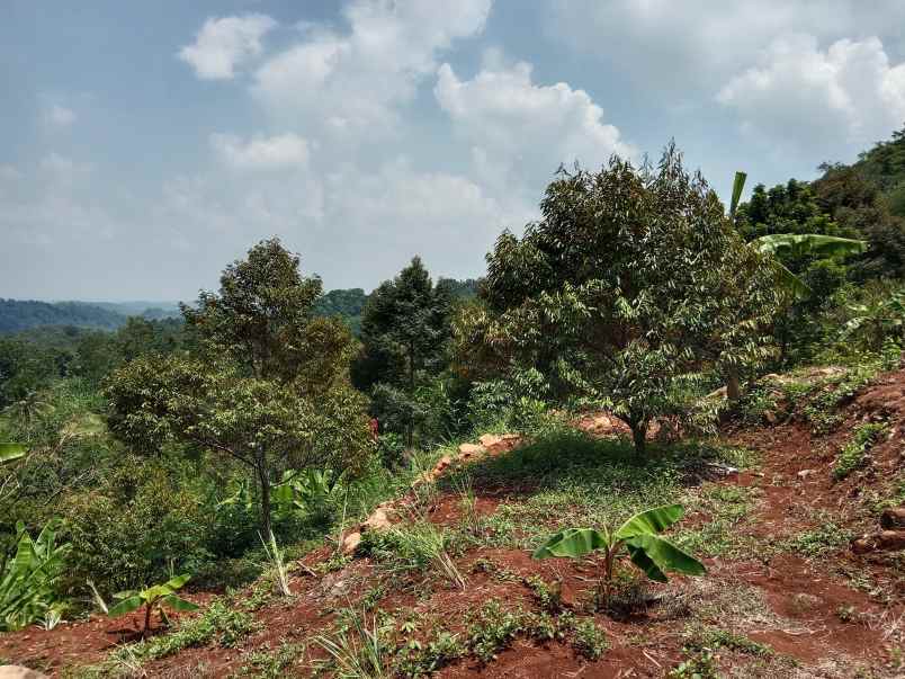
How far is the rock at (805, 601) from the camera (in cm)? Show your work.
Edge pixels: (791, 603), (819, 603)
Real size ≈ 23.6 cm
Apparent size = 819 − 791 = 28 px
Focal length ≈ 540 px
Depth = focal length × real size / apparent size = 540 × 23.6 / 28 = 455.1 cm
